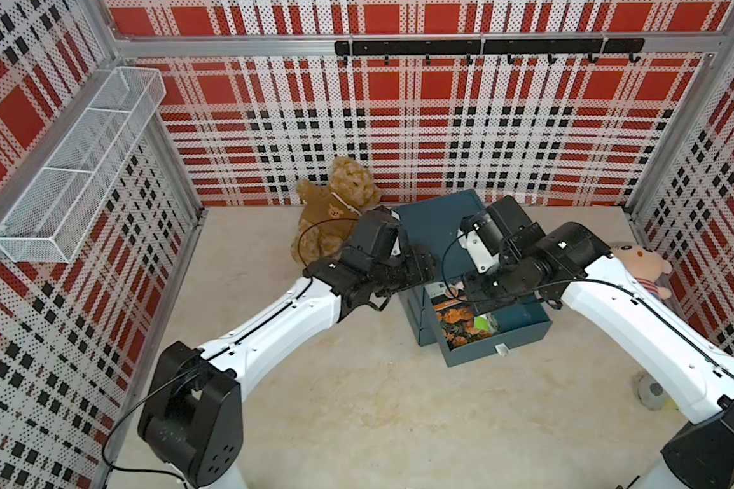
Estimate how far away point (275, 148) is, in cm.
115.1
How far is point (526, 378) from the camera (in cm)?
93.3
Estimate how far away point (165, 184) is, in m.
1.15
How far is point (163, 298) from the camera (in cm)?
112.0
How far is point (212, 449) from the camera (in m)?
0.45
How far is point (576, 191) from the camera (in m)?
1.25
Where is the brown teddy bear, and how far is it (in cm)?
(331, 210), 112.0 cm
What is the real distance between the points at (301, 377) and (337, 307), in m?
0.40
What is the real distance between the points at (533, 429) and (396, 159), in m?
0.70
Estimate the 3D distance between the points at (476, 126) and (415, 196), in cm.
26.4
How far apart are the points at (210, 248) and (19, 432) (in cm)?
55.6
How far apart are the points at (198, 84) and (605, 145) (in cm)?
95.2
